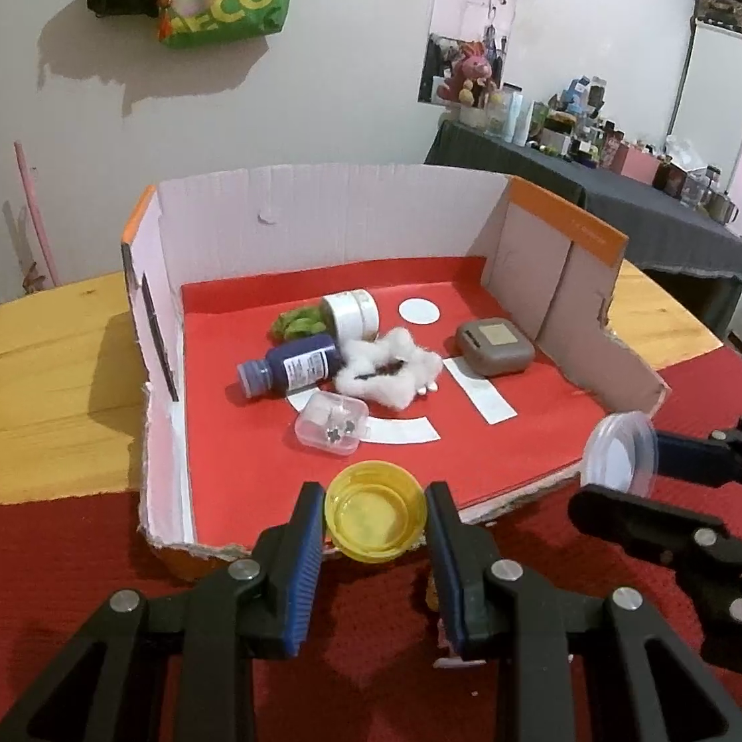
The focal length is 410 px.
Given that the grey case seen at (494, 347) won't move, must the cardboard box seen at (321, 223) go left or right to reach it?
right

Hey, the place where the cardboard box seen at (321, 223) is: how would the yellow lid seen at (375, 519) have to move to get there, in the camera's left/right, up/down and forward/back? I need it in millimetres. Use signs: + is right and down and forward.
[-39, -159, +165]

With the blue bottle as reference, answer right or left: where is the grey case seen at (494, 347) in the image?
right

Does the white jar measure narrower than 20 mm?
no

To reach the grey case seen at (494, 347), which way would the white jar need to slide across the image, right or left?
right

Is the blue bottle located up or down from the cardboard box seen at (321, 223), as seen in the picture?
down

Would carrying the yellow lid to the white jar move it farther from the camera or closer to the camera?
farther

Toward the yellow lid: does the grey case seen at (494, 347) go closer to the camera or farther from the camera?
closer

